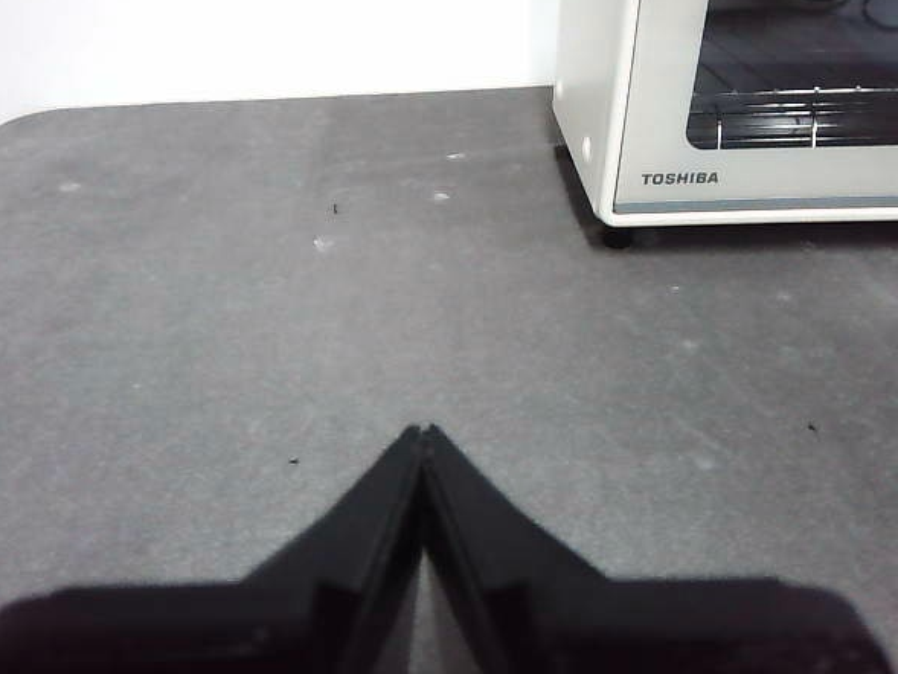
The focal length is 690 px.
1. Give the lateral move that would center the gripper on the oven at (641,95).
right 111 millimeters
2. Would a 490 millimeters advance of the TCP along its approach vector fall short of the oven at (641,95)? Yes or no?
no
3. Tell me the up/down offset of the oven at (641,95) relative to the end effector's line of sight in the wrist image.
up 49 millimeters
